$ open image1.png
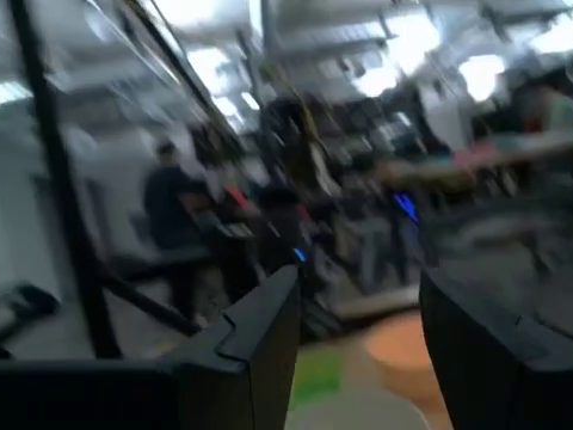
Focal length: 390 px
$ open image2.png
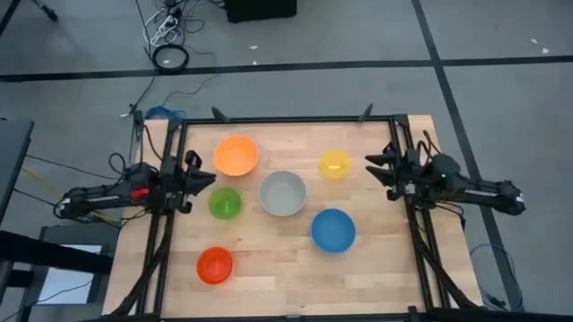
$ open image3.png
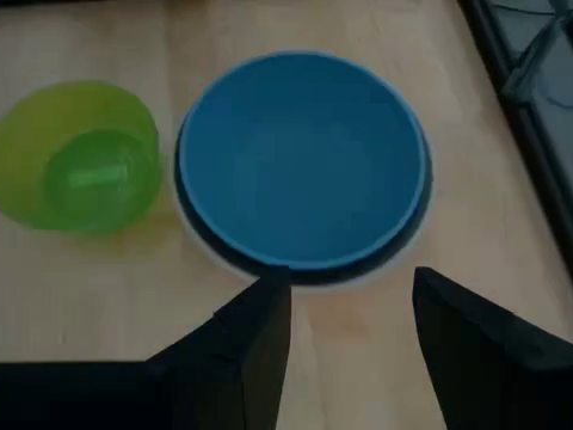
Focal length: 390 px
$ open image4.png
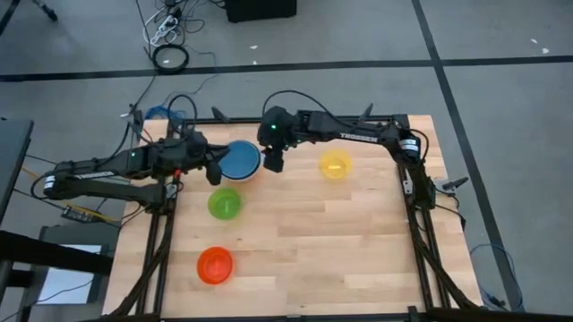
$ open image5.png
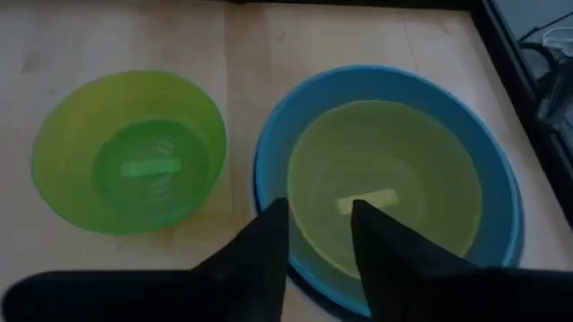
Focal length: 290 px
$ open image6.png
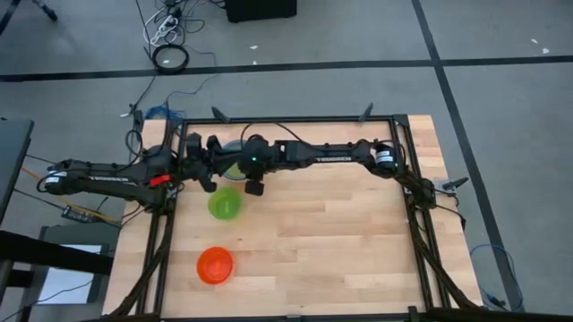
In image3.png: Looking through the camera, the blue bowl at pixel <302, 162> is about 0.9 ft away.
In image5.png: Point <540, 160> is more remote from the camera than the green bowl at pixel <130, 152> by 0.2 ft.
